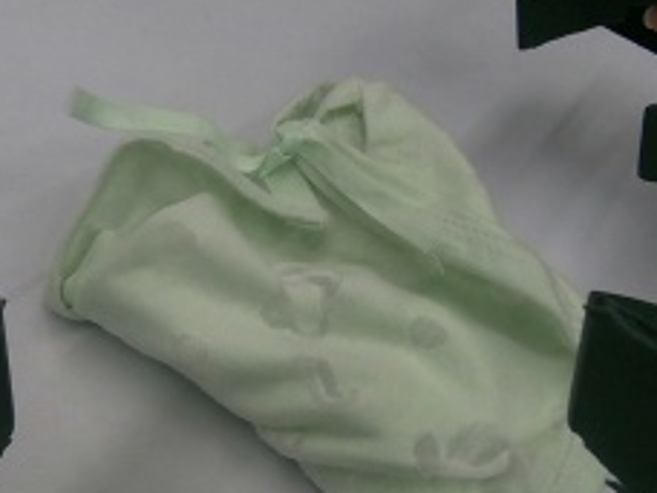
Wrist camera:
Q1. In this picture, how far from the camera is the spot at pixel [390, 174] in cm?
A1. 17.5

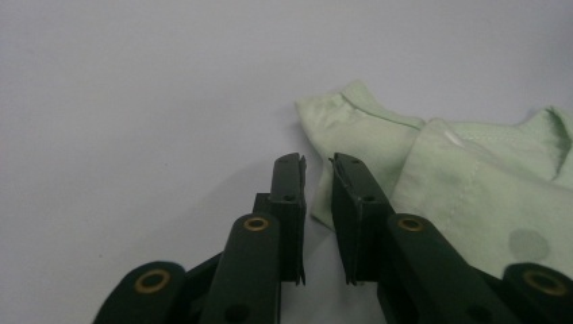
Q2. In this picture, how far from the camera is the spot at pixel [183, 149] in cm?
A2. 12.1

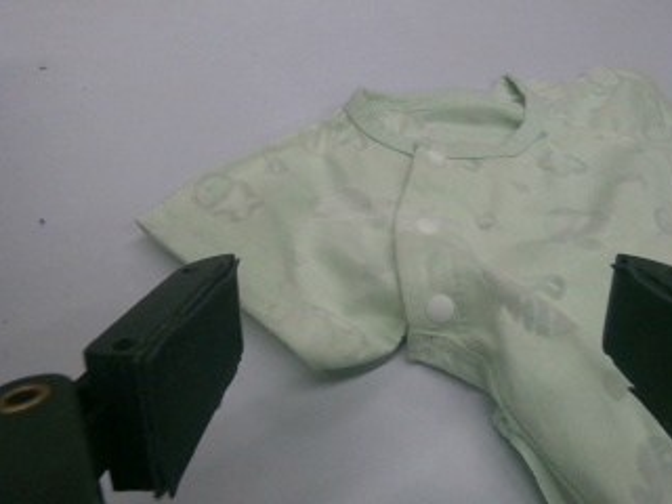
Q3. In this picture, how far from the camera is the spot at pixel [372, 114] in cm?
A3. 22.4

